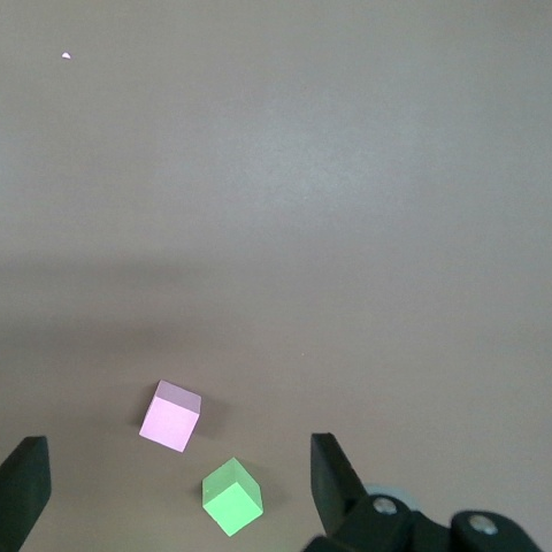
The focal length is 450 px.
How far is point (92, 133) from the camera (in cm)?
57.9
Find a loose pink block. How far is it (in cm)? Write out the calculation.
Position in the image: (170, 418)
Edge pixels: (160, 444), (183, 389)
Apparent size = √((183 - 160)² + (444 - 389)²) = 60 px
Physical size ≈ 7.8 cm
Depth = focal length × physical size / apparent size = 450 × 7.8 / 60 = 58.5 cm
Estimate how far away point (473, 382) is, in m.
0.62
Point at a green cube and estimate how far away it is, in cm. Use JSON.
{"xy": [231, 496], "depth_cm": 59.5}
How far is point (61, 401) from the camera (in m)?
0.64
